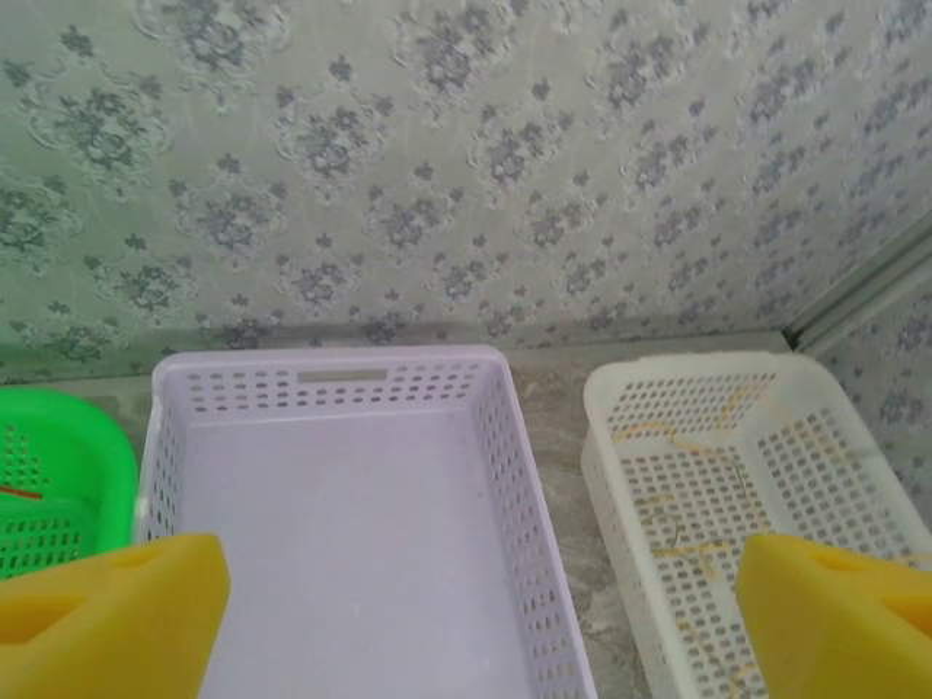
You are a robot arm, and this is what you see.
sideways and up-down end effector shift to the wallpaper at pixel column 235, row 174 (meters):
0.14 to the left, then 0.02 up
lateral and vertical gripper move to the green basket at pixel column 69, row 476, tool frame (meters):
0.27 to the left, then 0.16 down
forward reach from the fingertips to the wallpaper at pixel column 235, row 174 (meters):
0.27
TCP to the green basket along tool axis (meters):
0.23
